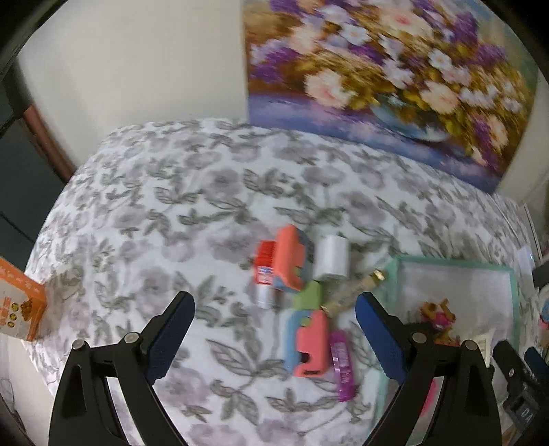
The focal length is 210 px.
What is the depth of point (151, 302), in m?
0.227
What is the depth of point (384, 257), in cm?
24.3
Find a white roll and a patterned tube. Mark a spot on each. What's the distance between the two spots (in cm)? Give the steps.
White roll: pixel (331, 255), depth ≈ 20.7 cm
Patterned tube: pixel (350, 291), depth ≈ 20.9 cm
Offset in the image plane ≈ 4.6 cm
Depth offset = 20.9 - 20.7 = 0.2 cm
Straight-line distance = sqrt(offset in the image plane^2 + depth offset^2) = sqrt(4.6^2 + 0.2^2) = 4.6 cm
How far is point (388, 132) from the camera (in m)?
0.313
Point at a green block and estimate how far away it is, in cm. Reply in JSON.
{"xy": [308, 297], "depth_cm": 21.5}
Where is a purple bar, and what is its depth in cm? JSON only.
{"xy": [341, 363], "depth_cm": 18.0}
